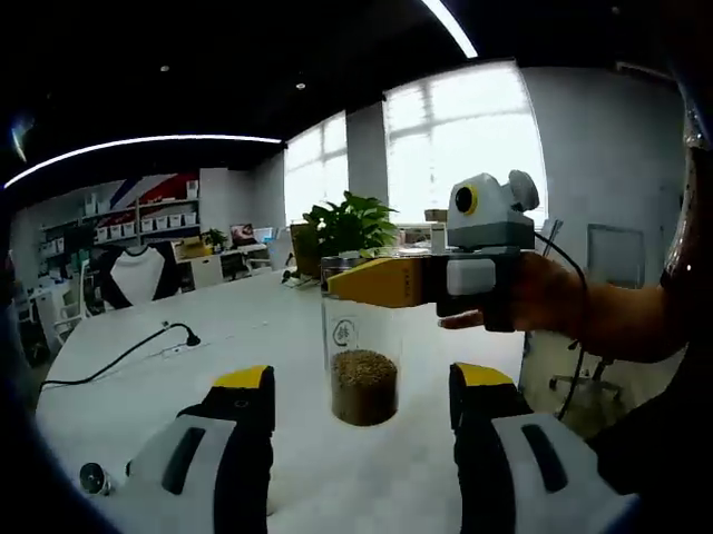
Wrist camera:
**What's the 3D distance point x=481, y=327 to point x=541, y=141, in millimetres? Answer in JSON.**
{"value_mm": 2049}

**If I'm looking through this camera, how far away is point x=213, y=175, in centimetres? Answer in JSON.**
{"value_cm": 414.9}

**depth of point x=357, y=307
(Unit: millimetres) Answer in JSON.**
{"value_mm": 130}

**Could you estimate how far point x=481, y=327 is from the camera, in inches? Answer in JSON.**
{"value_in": 18.7}

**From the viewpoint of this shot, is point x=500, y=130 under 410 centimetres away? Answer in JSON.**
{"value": true}

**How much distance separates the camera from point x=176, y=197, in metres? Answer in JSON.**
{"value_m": 3.554}

